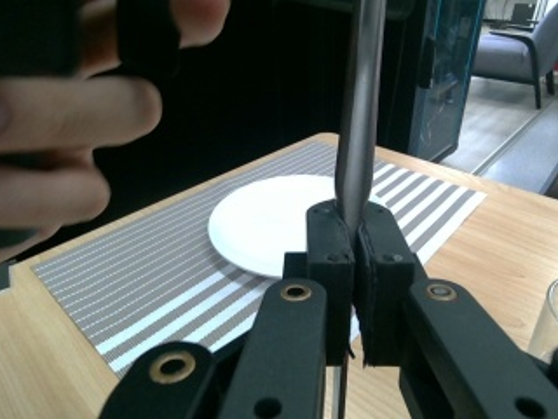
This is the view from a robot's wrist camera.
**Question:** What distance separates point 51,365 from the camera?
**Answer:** approximately 30.4 cm

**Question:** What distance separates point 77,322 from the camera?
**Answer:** approximately 33.9 cm

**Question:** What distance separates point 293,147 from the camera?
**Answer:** approximately 64.1 cm

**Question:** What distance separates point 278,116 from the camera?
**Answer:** approximately 154.9 cm

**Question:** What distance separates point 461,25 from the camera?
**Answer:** approximately 155.1 cm

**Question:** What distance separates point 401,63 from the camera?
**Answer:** approximately 137.7 cm

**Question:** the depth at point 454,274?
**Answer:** approximately 35.4 cm

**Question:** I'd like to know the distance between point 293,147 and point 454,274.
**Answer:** approximately 36.2 cm

